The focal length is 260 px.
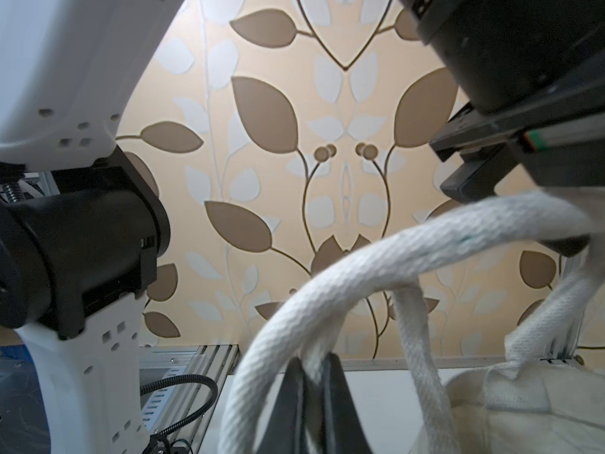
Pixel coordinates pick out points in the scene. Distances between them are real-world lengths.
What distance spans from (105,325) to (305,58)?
17.63 inches

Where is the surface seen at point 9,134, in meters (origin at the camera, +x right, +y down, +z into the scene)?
(-0.141, -0.042, 0.132)

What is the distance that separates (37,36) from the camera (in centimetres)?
11.1

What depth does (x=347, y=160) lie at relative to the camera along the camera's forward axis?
490 millimetres

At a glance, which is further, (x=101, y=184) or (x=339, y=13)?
(x=339, y=13)

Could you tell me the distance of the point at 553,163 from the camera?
7.5 cm

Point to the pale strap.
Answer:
(376, 261)

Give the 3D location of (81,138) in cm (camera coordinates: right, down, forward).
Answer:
(-12.8, -4.8, 15.7)

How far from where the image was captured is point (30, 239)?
143mm

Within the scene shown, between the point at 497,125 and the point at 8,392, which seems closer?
the point at 497,125

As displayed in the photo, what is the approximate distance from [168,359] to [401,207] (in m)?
0.596

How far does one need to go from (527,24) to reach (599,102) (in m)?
0.027

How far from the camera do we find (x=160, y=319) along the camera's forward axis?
620mm

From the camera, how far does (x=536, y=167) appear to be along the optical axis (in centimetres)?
8.1

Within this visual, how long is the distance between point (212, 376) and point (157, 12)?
22.90 inches

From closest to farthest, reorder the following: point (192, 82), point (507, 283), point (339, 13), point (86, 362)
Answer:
point (86, 362)
point (339, 13)
point (192, 82)
point (507, 283)

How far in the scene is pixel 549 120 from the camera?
7.0 centimetres

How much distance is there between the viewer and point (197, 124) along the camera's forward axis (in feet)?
1.603
